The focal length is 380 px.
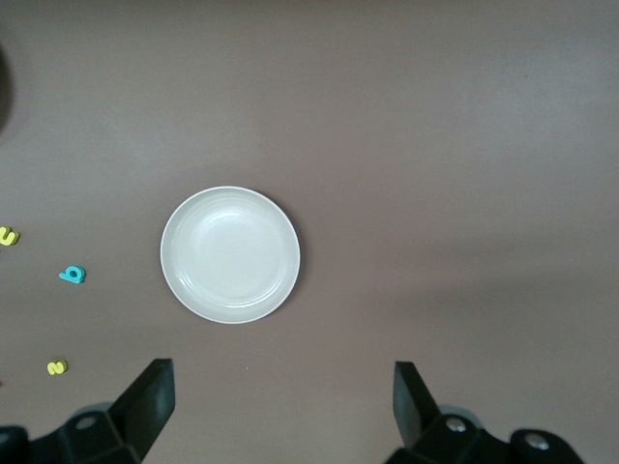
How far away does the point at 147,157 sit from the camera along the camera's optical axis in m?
0.532

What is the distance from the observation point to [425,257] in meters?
0.545

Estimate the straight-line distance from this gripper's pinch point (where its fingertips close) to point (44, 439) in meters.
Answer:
0.087

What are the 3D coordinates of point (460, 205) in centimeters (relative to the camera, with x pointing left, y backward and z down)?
(-21.2, -53.2, -4.0)

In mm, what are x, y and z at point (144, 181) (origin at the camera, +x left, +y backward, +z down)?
(241, -538, -75)

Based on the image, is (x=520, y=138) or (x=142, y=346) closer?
(x=520, y=138)

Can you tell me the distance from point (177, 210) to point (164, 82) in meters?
0.178

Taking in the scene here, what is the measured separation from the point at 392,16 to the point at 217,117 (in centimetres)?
27.3

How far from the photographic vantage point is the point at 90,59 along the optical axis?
51.3 centimetres

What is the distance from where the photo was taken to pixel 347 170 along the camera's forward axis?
52.9 cm

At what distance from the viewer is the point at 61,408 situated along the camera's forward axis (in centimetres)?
59.5

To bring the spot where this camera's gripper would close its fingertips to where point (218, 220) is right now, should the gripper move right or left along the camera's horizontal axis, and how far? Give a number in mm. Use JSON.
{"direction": "left", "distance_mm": 124}

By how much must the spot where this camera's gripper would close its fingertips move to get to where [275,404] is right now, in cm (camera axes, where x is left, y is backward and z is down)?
(4.7, -42.2, 20.9)

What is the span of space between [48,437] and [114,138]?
508 millimetres

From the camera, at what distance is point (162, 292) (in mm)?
562

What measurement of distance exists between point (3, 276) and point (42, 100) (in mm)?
273

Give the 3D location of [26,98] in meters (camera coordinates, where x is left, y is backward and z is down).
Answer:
(0.403, -0.523, -0.191)

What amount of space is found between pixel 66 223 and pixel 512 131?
2.148 ft

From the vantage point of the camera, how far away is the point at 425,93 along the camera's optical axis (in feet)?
1.674

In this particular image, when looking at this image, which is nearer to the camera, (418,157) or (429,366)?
(418,157)

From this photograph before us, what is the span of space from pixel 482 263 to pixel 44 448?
54.6 cm

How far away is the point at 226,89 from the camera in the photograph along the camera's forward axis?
515 mm

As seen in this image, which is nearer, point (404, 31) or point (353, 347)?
point (404, 31)

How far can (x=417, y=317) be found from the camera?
558mm

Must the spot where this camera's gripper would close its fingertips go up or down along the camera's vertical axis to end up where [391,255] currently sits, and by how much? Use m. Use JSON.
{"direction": "up", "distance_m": 0.027}
